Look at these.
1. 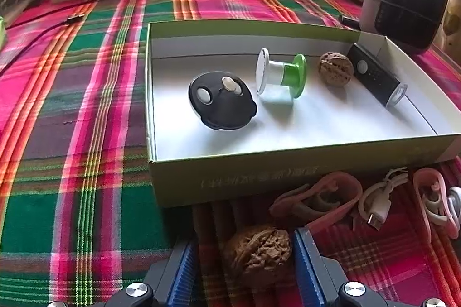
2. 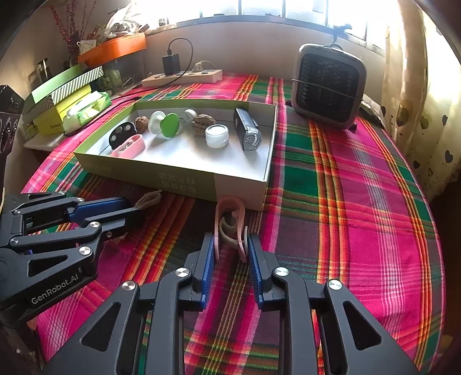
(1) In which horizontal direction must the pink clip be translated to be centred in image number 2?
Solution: Right.
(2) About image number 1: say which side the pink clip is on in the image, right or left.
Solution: Right.
